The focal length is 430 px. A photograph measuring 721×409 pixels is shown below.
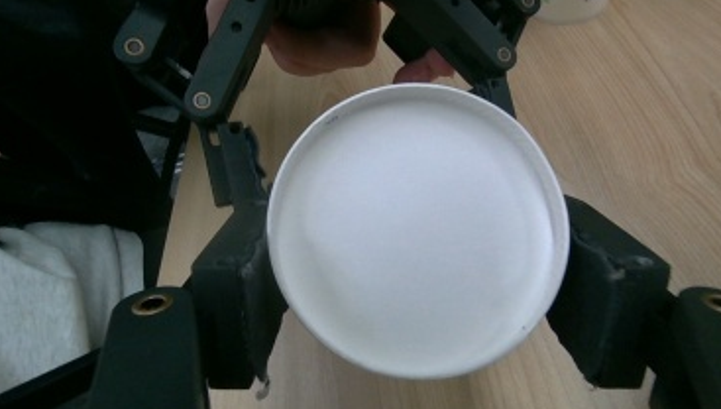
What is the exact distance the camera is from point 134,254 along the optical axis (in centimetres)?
34.8

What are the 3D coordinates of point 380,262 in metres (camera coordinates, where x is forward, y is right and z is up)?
(0.078, 0.004, -0.011)

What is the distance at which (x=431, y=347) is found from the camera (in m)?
0.075

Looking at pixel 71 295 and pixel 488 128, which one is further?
pixel 71 295

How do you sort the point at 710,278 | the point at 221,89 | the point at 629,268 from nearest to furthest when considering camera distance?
1. the point at 629,268
2. the point at 221,89
3. the point at 710,278

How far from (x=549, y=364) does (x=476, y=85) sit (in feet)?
0.405

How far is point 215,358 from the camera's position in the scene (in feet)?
0.239

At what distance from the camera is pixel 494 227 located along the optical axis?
78mm

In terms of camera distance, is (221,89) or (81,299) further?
(81,299)

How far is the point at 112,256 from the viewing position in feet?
1.098

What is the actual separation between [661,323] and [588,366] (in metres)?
0.015

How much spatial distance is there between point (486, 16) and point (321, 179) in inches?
4.13

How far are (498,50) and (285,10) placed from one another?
2.77 inches

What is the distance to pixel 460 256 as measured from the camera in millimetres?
77

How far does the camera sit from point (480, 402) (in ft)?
0.596

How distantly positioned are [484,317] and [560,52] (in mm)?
274

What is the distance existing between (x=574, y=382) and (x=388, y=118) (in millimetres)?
154

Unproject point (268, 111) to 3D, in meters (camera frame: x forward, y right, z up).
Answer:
(0.345, -0.074, 0.075)

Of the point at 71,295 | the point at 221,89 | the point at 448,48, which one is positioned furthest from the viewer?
the point at 71,295

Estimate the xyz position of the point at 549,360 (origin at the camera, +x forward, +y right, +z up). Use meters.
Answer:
(0.182, 0.082, -0.068)

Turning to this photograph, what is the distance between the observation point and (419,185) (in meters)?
0.080

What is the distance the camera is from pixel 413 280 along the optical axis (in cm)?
7.7

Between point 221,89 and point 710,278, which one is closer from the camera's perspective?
point 221,89
